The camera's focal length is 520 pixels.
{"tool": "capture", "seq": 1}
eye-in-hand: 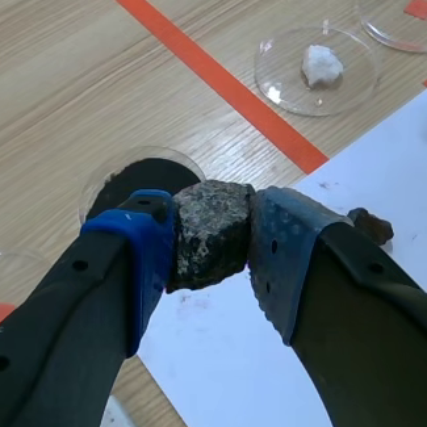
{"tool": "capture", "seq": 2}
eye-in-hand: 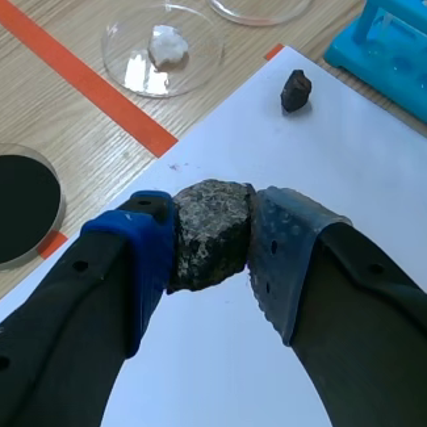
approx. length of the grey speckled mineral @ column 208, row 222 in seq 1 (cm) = 2.9
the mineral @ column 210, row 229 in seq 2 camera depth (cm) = 13.7
